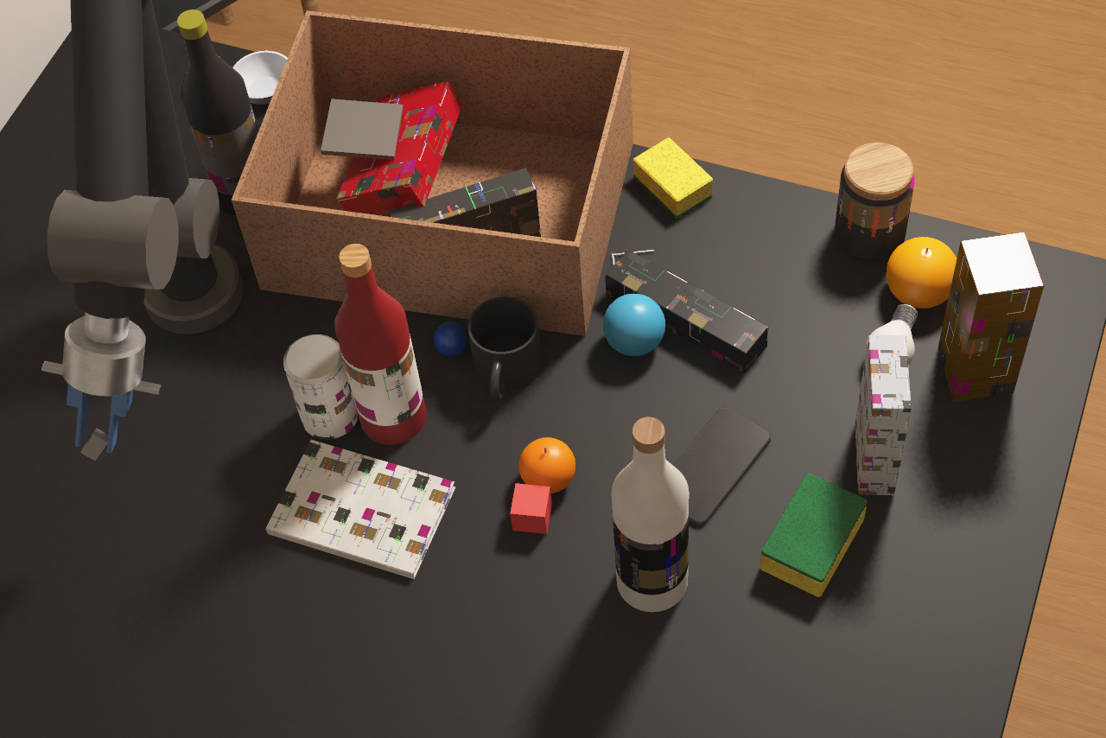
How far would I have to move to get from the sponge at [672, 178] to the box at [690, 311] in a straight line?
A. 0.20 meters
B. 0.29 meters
A.
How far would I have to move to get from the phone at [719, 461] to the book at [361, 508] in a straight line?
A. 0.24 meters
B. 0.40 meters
B.
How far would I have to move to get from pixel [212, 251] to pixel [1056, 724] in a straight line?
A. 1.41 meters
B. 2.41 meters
A.
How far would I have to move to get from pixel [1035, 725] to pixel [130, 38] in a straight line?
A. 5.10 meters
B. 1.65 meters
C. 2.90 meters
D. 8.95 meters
B.
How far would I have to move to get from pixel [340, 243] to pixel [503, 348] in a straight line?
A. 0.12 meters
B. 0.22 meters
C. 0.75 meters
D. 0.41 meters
B.
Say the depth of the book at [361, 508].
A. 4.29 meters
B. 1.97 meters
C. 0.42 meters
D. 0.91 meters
B.
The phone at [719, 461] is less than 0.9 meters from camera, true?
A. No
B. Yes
A.
